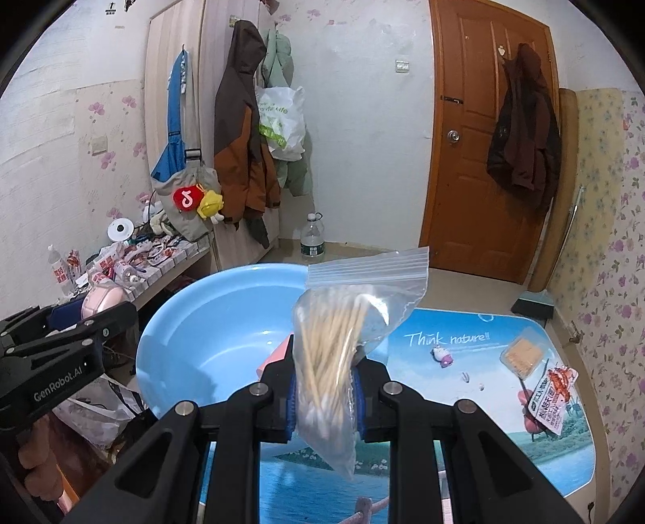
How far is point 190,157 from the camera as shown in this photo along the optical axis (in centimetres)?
81.1

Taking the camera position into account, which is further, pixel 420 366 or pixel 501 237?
pixel 501 237

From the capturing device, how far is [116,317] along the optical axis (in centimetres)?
12.0

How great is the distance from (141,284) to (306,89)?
1430 millimetres

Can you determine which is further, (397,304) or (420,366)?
(420,366)

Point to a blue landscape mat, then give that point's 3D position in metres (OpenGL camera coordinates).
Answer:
(483, 382), at (0.223, -0.148, -0.267)

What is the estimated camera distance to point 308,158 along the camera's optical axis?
58.65 inches

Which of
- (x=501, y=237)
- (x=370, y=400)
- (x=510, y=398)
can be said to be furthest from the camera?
(x=501, y=237)

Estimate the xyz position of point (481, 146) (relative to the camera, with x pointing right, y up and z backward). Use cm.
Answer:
(96.0, 79.1, -112.0)

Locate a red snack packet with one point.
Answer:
(550,397)

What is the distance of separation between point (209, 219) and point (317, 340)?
1.00 meters

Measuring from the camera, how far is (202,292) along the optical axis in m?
0.30

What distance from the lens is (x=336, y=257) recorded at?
5.650 feet

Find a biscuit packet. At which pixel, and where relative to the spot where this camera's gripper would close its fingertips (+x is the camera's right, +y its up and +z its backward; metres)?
[522, 355], offset (0.322, -0.091, -0.158)

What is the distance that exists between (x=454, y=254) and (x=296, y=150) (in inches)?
48.15

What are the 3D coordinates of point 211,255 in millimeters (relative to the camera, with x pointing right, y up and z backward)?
(-544, 102, -1104)

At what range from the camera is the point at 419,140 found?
4.077 ft

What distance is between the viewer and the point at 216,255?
1136mm

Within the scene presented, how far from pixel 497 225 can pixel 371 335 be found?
1721 millimetres

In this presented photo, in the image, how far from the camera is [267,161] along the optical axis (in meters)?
1.02
